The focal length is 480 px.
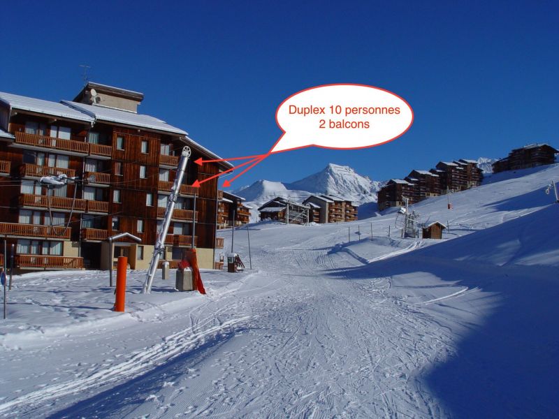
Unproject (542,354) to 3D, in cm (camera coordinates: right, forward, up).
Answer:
(477, 874, -263)

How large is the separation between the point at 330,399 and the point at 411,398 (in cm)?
109

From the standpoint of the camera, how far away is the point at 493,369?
7.97 metres

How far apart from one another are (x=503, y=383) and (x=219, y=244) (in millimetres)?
38863

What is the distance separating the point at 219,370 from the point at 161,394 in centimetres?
151

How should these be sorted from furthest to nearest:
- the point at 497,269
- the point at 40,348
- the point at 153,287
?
the point at 153,287
the point at 497,269
the point at 40,348

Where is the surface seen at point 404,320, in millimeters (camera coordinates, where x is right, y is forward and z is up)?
(3427, 13188, -3045)

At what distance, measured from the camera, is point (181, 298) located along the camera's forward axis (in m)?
18.0

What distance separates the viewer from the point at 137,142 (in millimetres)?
39469

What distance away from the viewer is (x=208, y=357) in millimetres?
8953

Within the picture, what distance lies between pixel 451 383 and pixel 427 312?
7.66 meters

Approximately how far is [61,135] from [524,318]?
34378mm

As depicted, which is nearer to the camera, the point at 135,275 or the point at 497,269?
the point at 497,269

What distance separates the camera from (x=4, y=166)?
109ft

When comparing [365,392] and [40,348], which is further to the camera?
[40,348]

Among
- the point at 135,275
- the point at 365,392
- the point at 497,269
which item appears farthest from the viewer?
the point at 135,275

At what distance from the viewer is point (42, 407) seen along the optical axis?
259 inches

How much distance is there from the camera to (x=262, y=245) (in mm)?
65062

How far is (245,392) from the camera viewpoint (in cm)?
667

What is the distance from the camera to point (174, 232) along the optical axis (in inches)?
1649

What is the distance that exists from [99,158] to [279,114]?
27.2m

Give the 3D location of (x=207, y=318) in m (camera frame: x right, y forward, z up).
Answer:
(-2.19, 14.79, -3.33)

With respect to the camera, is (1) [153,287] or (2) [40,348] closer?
(2) [40,348]
